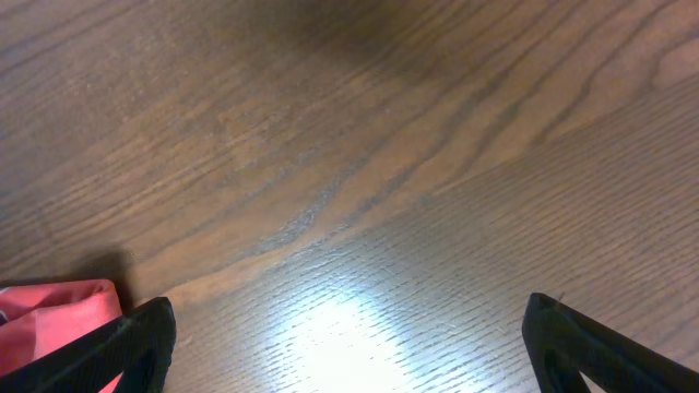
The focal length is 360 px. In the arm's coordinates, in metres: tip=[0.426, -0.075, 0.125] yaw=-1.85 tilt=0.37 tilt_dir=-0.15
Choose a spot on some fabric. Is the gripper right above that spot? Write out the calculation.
Fabric: pixel (51, 312)
Spot straight below the gripper: (357, 235)
Gap right in the picture ≈ -0.187 m
Gap up in the picture ≈ -0.046 m
Picture right, in the arm's axes = (cos(yaw), sin(yaw)) = (cos(-1.85), sin(-1.85)) = (-0.276, -0.961)
Picture up, in the arm's axes = (-sin(yaw), cos(yaw)) = (0.961, -0.276)
Move = gap right · picture right + gap up · picture up = -0.187 · (-0.276, -0.961) + (-0.046) · (0.961, -0.276) = (0.007, 0.192) m
Goal = tip + move = (0.426, -0.075) + (0.007, 0.192) = (0.433, 0.117) m
Length of the move = √(0.007² + 0.192²) = 0.192 m
Lined up (within 0.02 m)? 0.192 ≥ 0.02, so no
